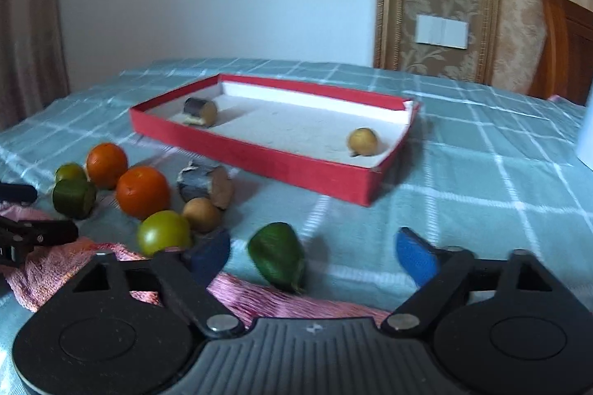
If the left half of the photo were blacked out, could you still see the round green fruit at <164, 230>? -> no
Suppose the robot is aiming for the small tan round fruit at <363, 141> but is positioned above the round green fruit at <164, 230> by mistake. To fix this, should it move right or left? -> right
